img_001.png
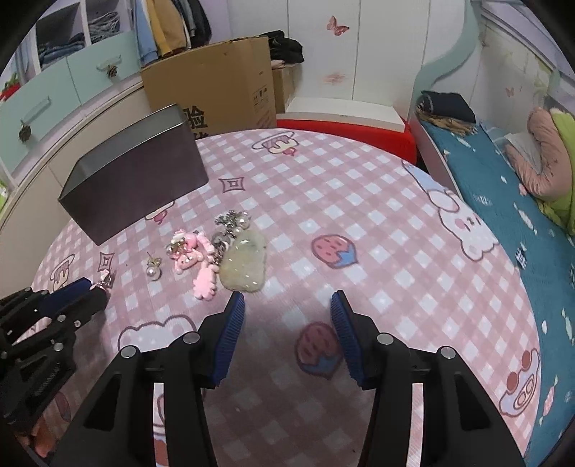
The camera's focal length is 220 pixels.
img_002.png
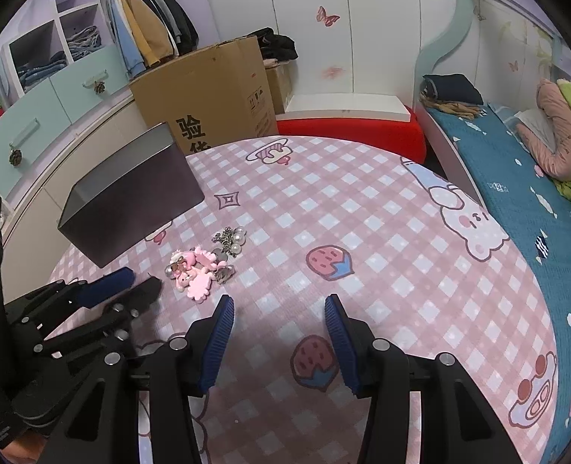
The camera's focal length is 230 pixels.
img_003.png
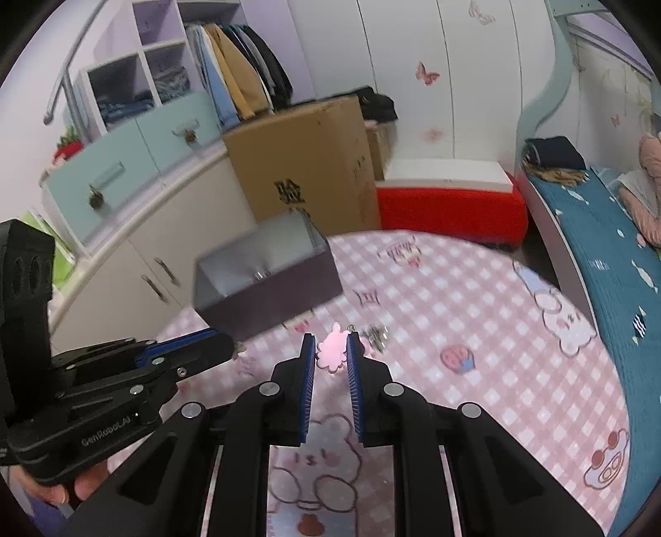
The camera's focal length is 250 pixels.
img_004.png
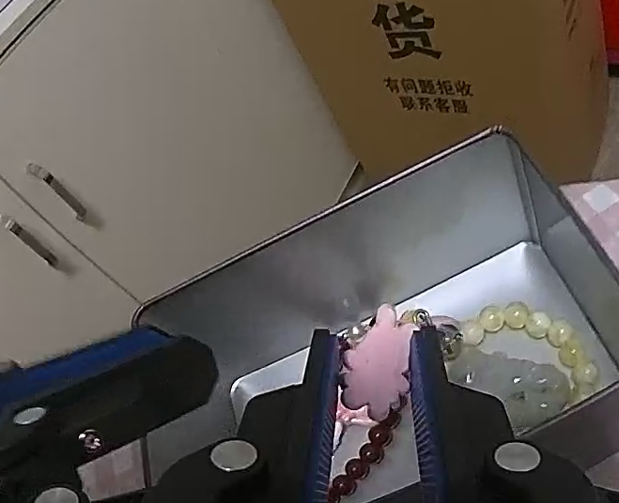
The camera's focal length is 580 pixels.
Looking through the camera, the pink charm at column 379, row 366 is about 13 centimetres away.
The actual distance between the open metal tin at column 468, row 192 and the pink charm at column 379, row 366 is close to 9 centimetres.
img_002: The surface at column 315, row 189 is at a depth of 20 centimetres.
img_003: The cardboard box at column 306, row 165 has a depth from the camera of 77 centimetres.
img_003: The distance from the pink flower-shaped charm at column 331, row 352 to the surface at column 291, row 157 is 78 centimetres.
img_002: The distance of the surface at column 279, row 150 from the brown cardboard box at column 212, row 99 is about 59 centimetres.
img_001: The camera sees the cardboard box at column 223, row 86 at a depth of 59 centimetres.
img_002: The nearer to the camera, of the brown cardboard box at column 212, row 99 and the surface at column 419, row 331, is the surface at column 419, row 331.
